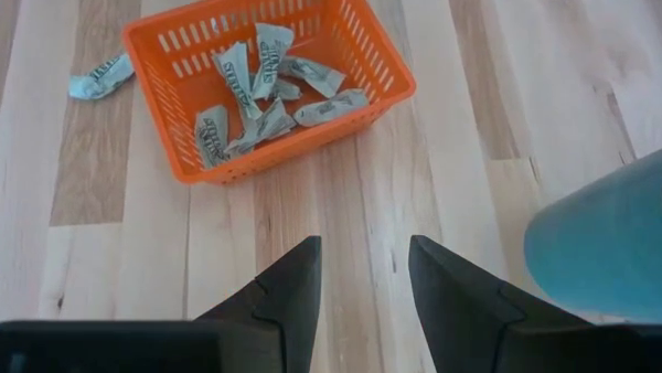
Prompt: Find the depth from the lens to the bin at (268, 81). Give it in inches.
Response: The camera is 9.9 inches from the bin at (268, 81).

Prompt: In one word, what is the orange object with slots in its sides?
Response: Basket

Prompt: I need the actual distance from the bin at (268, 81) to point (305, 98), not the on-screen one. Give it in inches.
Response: That's roughly 1.3 inches.

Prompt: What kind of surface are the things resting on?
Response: A light wooden surface

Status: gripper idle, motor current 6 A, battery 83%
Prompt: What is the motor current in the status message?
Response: The motor current is 6 A.

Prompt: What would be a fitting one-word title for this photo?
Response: Packets

